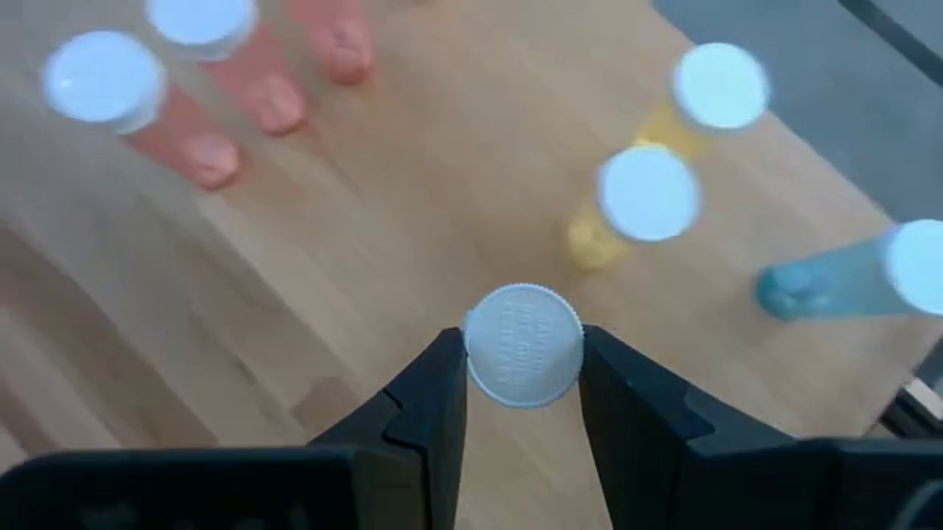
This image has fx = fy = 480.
> Let's figure out how wide the bottle near <109, 87> is. I need it in m. Answer in JSON.
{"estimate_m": 0.023}
> need width of the white cap near <522, 324>
I need it in m. Answer in JSON.
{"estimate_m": 0.024}
> Please report the distance between the lens and the white cap near <522, 324>. I need it in m. Answer in JSON.
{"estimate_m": 0.098}
> Give me the direct distance from the bottle near <109, 87> to the white cap near <522, 324>. I need it in m. Answer in JSON.
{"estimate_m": 0.126}
